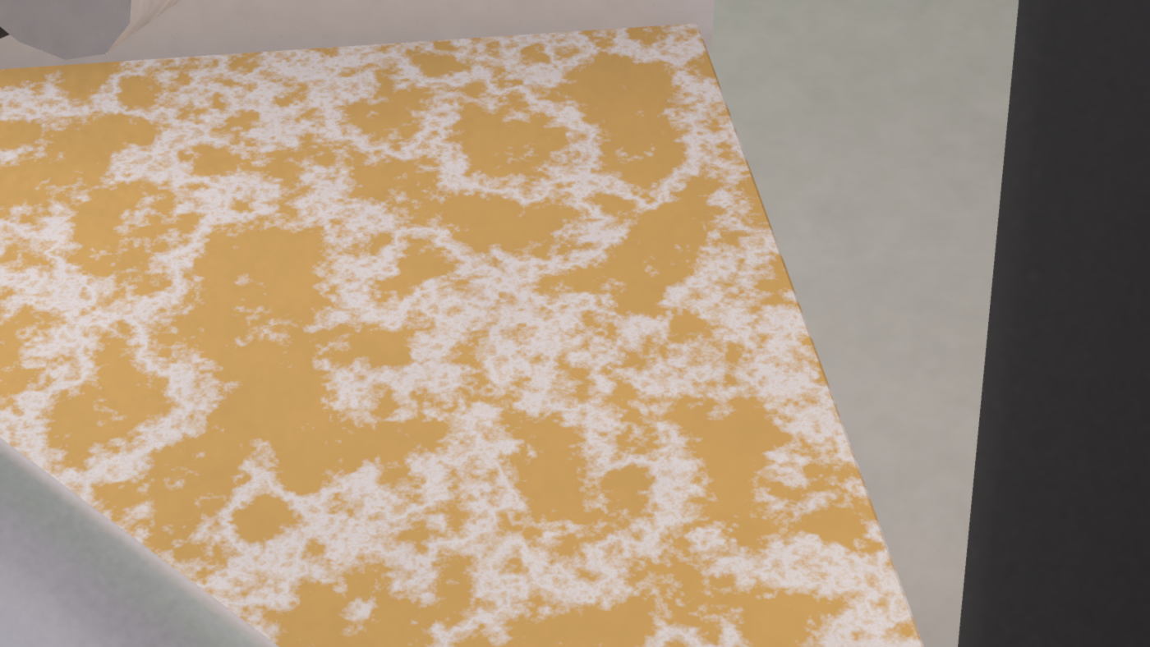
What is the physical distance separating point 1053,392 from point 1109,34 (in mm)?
75

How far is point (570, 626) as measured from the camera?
90.3cm

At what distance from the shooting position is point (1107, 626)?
38.2 centimetres

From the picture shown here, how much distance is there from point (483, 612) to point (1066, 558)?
1.836 feet

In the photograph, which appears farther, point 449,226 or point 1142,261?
point 449,226

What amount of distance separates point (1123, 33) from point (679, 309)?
0.775 meters

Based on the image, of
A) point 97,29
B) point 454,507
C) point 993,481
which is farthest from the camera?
point 454,507

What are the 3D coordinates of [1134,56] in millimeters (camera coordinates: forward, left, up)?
(303, -88, 42)

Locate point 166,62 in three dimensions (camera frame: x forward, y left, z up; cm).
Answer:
(125.3, 26.6, 17.0)

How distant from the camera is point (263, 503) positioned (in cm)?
95.8

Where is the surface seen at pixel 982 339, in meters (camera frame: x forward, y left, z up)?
(2.027, -0.430, -0.017)

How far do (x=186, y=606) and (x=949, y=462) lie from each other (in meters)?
1.688

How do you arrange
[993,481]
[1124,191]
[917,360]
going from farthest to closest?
[917,360]
[993,481]
[1124,191]

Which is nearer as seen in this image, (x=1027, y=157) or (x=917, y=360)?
(x=1027, y=157)

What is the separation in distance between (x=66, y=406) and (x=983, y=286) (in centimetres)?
130.1

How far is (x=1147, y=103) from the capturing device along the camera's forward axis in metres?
0.307

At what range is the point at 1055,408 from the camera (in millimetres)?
353

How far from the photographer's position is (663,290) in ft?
3.570

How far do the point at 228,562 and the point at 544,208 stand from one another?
319 mm

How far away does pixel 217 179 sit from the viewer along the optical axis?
1.159 meters

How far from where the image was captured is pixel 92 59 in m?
1.249

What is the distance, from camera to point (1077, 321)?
0.339 metres
